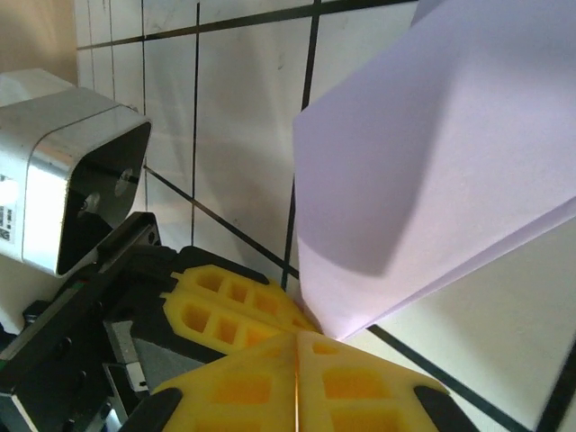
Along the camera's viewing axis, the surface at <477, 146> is 8.6 cm out.
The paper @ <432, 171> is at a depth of 9.6 cm.
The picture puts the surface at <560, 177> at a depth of 7.4 cm.
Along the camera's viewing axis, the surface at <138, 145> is 11.2 cm out.
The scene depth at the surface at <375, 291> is 11.7 cm.
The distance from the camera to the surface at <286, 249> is 15.5 cm.
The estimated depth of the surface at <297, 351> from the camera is 7.8 cm.
